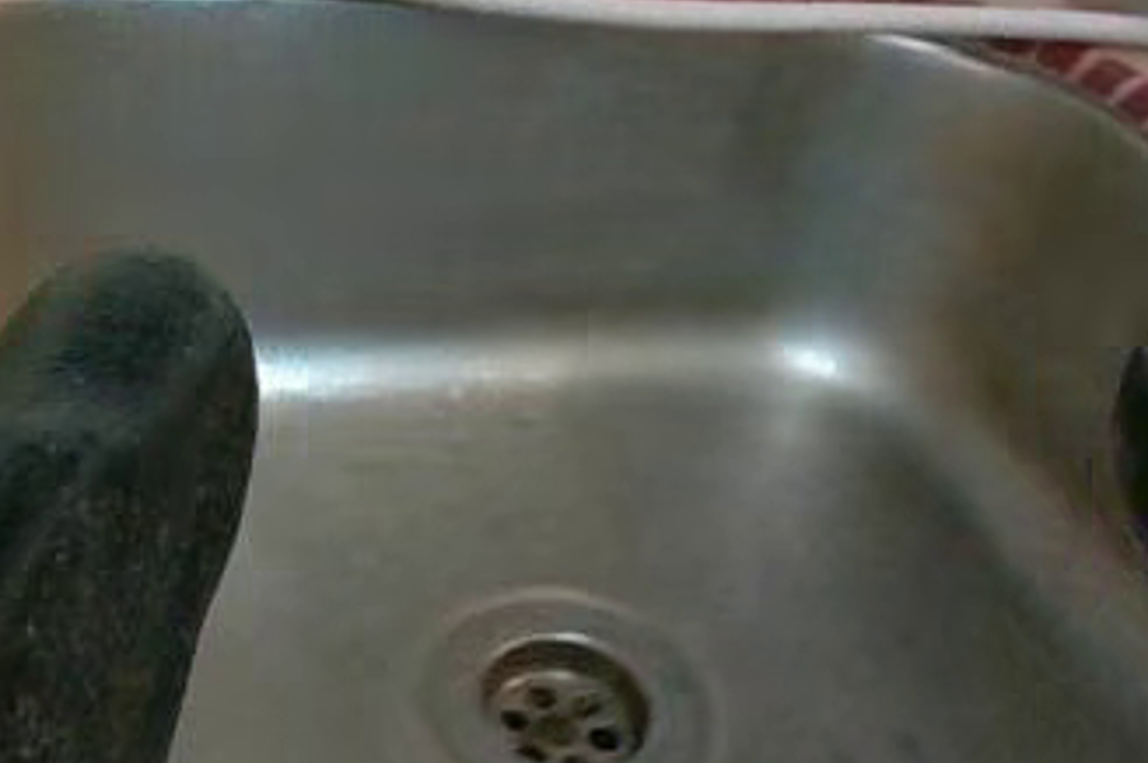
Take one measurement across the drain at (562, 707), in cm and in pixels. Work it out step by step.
True span ≈ 8.3 cm
Opposite edges: (428, 707), (705, 707)
Span in pixels = 705 − 428 = 277 px
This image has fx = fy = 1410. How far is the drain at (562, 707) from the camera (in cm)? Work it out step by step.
Distance = focal length × true span ÷ span in pixels = 1410 × 8.3 ÷ 277 = 42.2 cm
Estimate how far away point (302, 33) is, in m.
0.42
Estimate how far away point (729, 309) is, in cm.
53.4
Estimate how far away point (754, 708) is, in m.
0.43
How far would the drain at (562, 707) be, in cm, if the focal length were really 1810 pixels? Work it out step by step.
Distance = focal length × true span ÷ span in pixels = 1810 × 8.3 ÷ 277 = 54.2 cm
